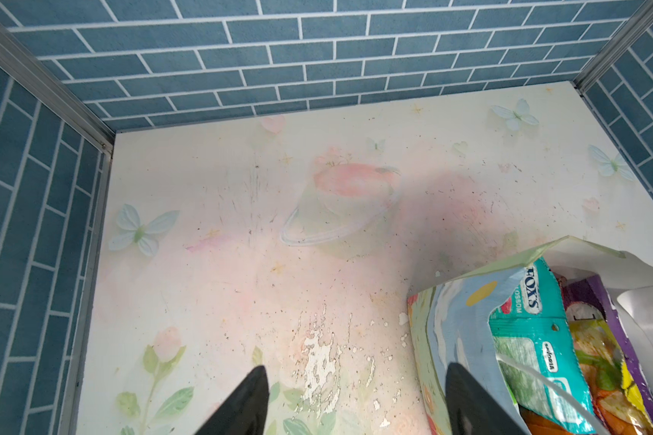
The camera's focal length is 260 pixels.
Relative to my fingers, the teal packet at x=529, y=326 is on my right.
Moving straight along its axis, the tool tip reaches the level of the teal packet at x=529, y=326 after ten centimetres.
